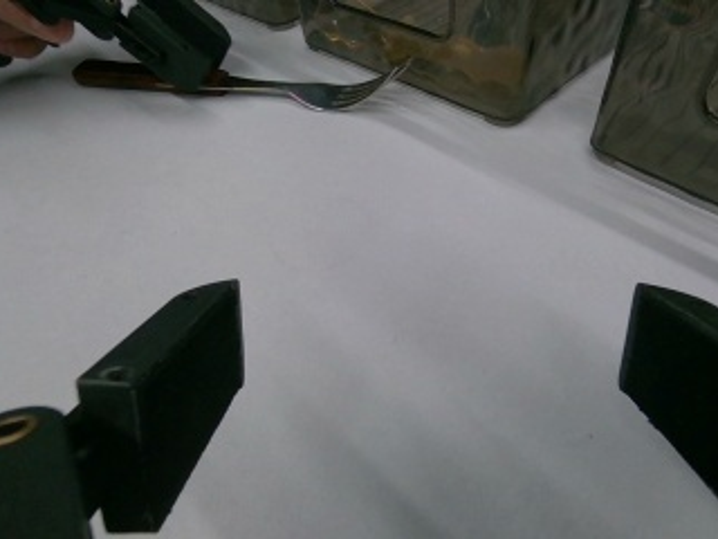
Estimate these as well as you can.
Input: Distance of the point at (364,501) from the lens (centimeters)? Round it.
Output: The camera is 12 centimeters from the point at (364,501).
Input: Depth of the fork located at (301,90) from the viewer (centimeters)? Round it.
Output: Its depth is about 25 centimeters.
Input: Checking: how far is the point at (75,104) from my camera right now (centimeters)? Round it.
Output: Around 28 centimeters.
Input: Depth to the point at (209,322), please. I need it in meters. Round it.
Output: Estimated at 0.08 meters.
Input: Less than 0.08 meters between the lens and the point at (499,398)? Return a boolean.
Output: False
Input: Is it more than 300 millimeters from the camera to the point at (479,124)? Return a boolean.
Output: False
